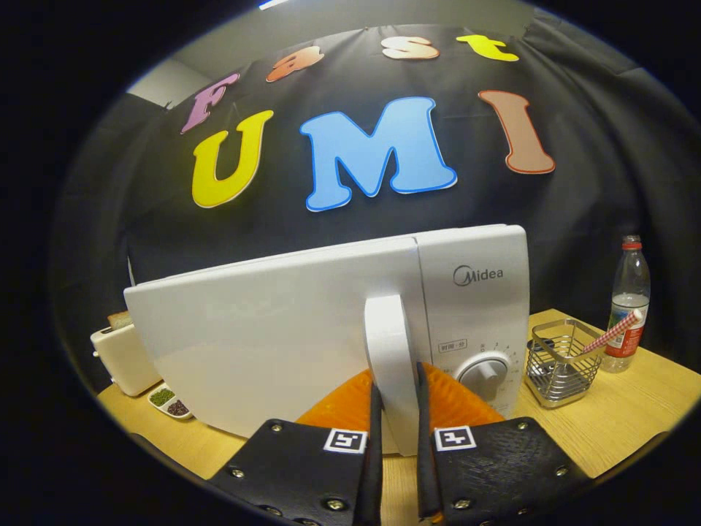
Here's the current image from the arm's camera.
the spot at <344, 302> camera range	12.6 cm
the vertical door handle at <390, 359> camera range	9.8 cm
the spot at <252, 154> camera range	54.1 cm
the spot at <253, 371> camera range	14.3 cm
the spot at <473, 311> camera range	11.6 cm
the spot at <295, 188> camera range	51.2 cm
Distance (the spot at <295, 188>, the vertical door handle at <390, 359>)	50.1 cm
